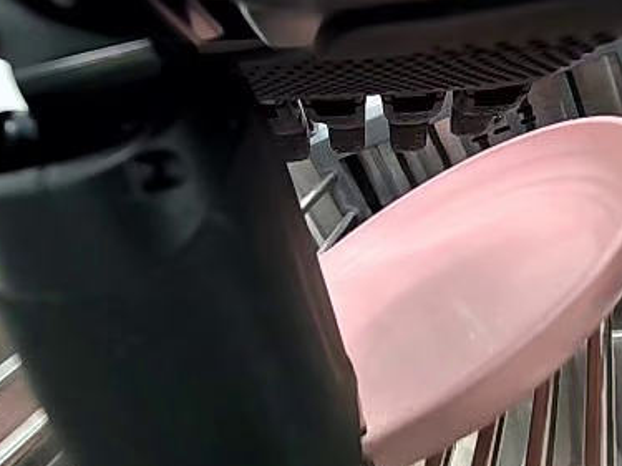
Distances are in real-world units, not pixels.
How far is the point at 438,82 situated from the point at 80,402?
6.3 cm

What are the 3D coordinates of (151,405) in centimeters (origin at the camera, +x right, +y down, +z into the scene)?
(-1.7, 1.8, 5.5)

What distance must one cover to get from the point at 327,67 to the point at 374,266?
21.7 cm

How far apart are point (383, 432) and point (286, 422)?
66 mm

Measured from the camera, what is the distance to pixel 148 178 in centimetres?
5.2

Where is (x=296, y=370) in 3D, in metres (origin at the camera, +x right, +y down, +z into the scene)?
(-0.002, 0.017, 0.063)

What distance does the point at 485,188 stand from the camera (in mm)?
255

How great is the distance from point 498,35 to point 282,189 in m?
0.03

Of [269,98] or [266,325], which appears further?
[269,98]

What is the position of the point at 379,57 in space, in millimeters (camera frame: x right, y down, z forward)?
(9, -23, 65)

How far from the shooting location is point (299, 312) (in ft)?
0.21

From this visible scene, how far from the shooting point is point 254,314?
0.06 m

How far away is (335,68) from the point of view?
0.07 metres

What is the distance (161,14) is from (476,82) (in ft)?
0.15

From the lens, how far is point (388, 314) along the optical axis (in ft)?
0.77

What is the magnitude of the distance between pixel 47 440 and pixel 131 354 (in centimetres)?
17.0

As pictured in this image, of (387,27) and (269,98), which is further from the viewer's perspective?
(269,98)

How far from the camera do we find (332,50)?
6.3 cm

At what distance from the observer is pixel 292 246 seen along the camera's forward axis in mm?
66

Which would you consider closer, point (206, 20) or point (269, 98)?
point (206, 20)

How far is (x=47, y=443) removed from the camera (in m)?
0.19
